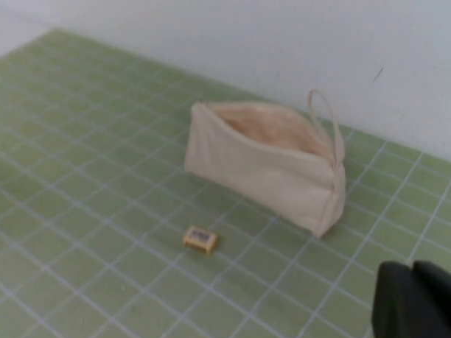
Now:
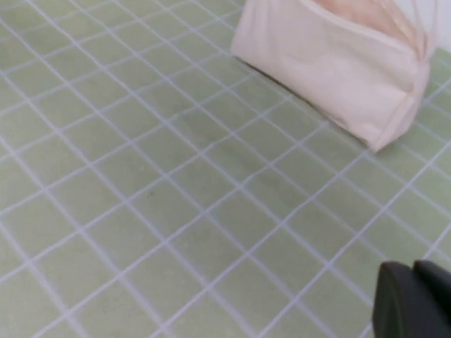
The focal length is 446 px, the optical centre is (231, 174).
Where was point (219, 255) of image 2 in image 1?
out of view
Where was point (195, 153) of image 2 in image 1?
[167, 265]
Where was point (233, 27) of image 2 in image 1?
[185, 147]
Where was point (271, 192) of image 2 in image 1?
[237, 288]
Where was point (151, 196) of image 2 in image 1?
[134, 312]
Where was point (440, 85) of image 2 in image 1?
[363, 167]
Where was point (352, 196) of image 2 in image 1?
[306, 278]
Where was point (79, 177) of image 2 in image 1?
[68, 307]
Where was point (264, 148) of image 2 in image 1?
[225, 249]
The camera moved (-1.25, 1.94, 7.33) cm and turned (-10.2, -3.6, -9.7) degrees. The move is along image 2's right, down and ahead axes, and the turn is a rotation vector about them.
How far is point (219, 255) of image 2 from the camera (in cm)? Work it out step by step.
Same point in image 1: out of view, so can't triangulate
Estimated depth ~ 33.6 cm
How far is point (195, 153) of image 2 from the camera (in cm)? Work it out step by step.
Same point in image 1: (167, 265)
Lens distortion: small
With the camera's turn undone = (167, 265) rotated by (10.2, 3.6, 9.7) degrees = (189, 175)
Shift in y = 175 - 153 = 22 px
Pixels from centre = 175 - 174 = 1 px
Depth = (focal length * move down - pixels from centre * move ahead) / shift = (446 * 1.94 - 1 * 7.33) / 22 = (865.24 - 7.33) / 22 = 857.91 / 22 = 39.0 cm
